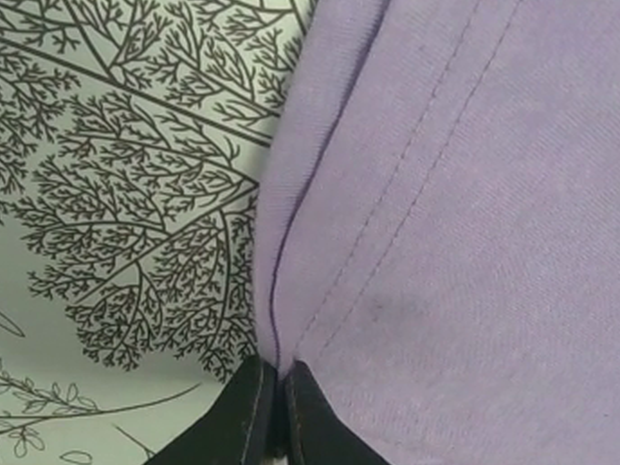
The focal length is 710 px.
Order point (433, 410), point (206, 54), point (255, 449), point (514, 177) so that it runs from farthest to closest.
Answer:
point (433, 410) > point (514, 177) > point (206, 54) > point (255, 449)

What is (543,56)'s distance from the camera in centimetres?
12.7

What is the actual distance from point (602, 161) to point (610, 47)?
0.02 m

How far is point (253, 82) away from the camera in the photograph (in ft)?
0.40

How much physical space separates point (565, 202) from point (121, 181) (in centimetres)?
8.6

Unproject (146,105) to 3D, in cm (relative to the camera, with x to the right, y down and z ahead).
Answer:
(-2.8, -2.1, 12.0)

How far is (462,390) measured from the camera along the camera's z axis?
0.17 metres

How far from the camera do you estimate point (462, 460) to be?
0.17 metres

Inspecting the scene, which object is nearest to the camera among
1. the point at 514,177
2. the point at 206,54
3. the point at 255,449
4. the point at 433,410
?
the point at 255,449

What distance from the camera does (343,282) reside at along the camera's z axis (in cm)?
14.6

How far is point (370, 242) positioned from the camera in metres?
0.14

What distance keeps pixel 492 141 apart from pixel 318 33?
0.130 feet

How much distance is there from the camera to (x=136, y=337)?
5.57 inches

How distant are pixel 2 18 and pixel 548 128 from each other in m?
0.10

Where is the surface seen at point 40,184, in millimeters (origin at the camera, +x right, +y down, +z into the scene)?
(-48, -8, 125)

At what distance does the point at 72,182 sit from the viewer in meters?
0.12

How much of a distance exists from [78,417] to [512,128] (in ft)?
0.35

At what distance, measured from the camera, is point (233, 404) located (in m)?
0.11

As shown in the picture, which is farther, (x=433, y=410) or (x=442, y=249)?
(x=433, y=410)

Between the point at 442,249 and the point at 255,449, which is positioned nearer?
the point at 255,449

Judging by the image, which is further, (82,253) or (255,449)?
(82,253)

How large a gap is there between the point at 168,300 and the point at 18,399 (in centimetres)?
4.1

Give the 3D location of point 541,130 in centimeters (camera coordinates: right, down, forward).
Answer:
(4.3, -1.9, 13.4)
